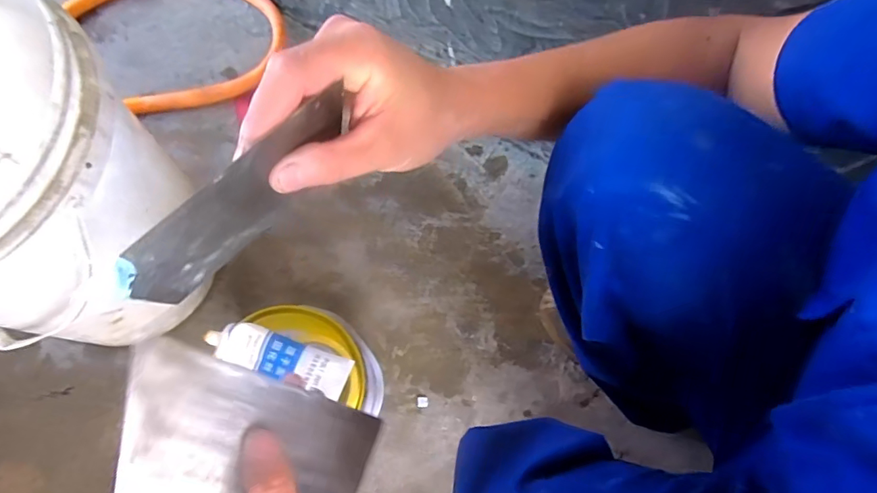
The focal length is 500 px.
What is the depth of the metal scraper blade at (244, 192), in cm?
24.2
